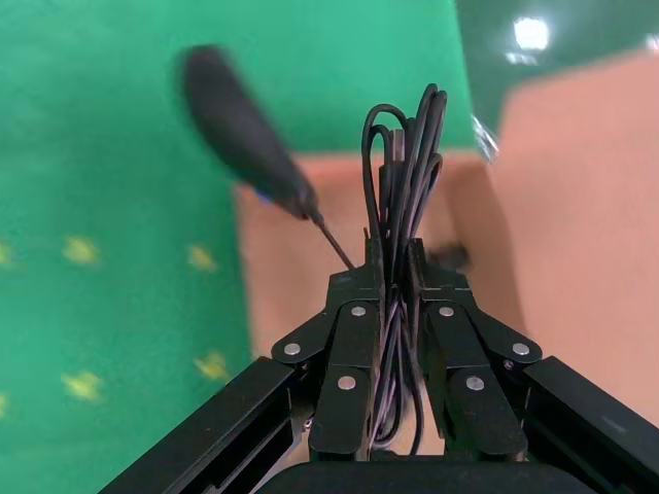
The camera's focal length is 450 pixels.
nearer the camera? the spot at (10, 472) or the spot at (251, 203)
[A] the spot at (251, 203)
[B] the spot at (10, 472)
B
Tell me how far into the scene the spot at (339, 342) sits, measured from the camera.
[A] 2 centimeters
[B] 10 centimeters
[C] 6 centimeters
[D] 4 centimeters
B
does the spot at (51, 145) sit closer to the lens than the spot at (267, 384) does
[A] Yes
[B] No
B
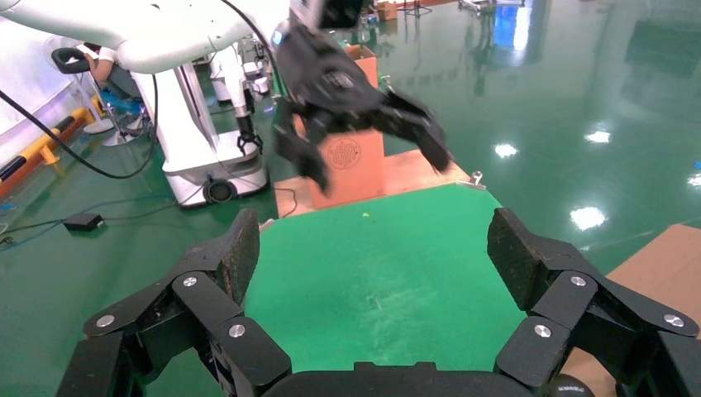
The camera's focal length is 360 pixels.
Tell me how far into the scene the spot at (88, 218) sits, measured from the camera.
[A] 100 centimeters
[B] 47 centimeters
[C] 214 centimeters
C
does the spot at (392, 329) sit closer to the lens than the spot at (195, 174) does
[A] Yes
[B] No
A
